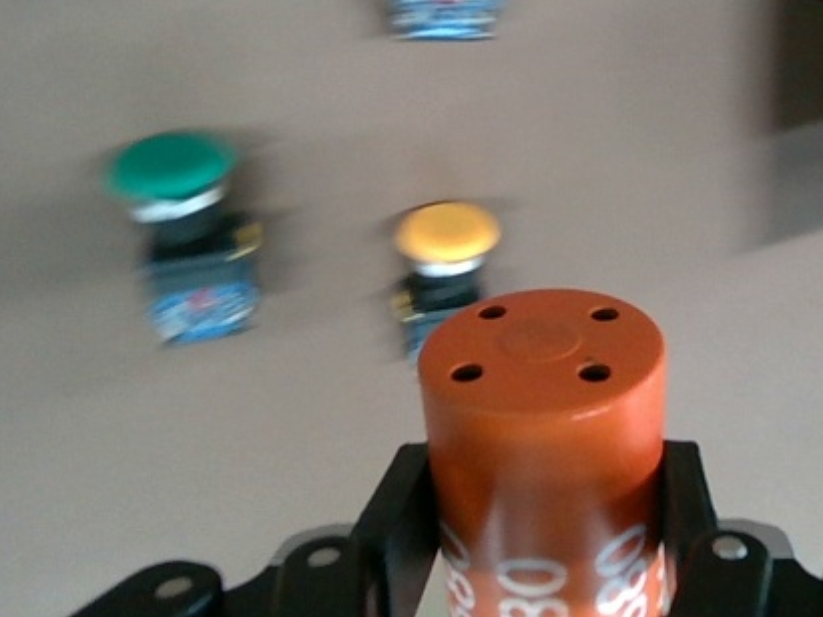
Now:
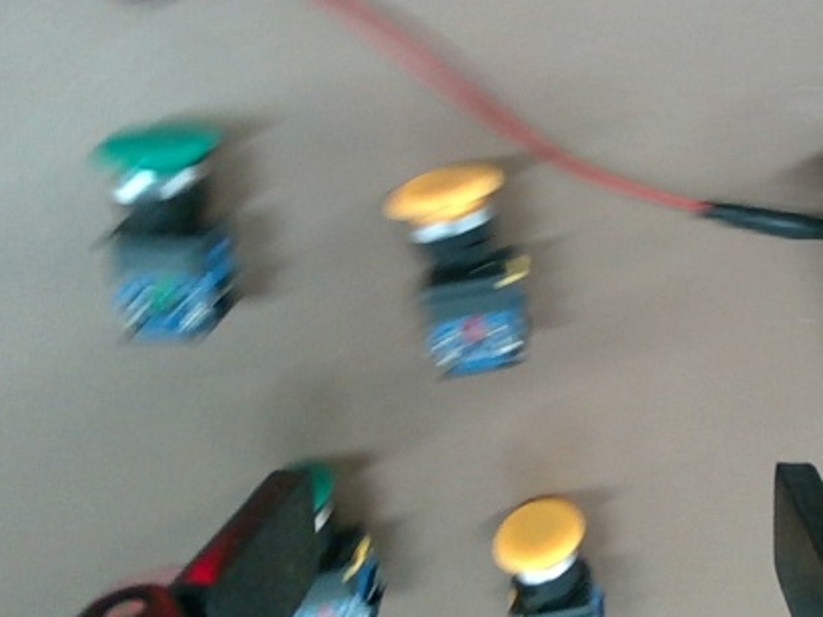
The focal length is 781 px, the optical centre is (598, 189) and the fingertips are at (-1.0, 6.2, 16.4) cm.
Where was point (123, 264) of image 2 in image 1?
out of view
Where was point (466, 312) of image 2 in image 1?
out of view
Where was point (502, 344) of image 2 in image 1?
[472, 15]
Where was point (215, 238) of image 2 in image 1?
out of view
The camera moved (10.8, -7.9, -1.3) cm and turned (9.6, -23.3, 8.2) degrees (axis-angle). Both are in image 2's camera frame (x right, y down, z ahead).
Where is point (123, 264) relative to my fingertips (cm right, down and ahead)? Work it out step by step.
Same point in image 1: out of view, so can't triangulate
Estimated depth ≈ 29.1 cm
Right of the camera ≈ -17.9 cm
Down from the camera ≈ 2.8 cm
From the fingertips = (right, down, depth) - fingertips = (-17.9, 2.8, 29.1) - (-1.0, 6.2, 16.4) = (-16.9, -3.4, 12.7) cm
Between the fingers? no
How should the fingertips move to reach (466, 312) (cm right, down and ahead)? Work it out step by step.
Same point in image 1: out of view, so can't triangulate
Estimated depth ≈ 30.3 cm
Right of the camera = (x - centre x) × depth / focal length = (466 - 598) × 30.3 / 781 = -5.1 cm
Down from the camera = (y - centre y) × depth / focal length = (312 - 189) × 30.3 / 781 = 4.8 cm
From the fingertips = (right, down, depth) - fingertips = (-5.1, 4.8, 30.3) - (-1.0, 6.2, 16.4) = (-4.1, -1.4, 13.9) cm
Between the fingers? no
